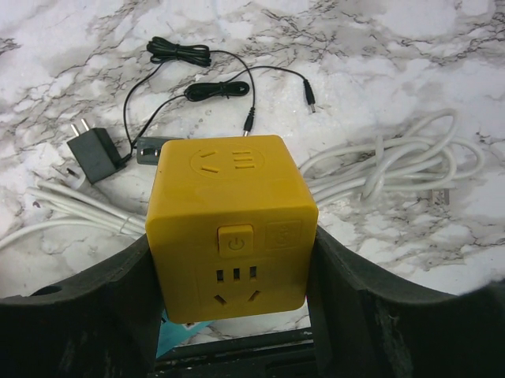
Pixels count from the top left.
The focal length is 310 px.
**Question:** How should the black plug adapter near (95,153) be displaced, using the camera's left/right, up/down and forward/back directions, so that it sits where the yellow cube adapter near (232,222) is? I need it in cm.
**Answer:** right by 15.6, down by 5.0, back by 21.3

**Question:** Looking at the gripper camera image, is the yellow cube adapter near (232,222) narrower than 14 centimeters? (yes/no)
**Answer:** yes

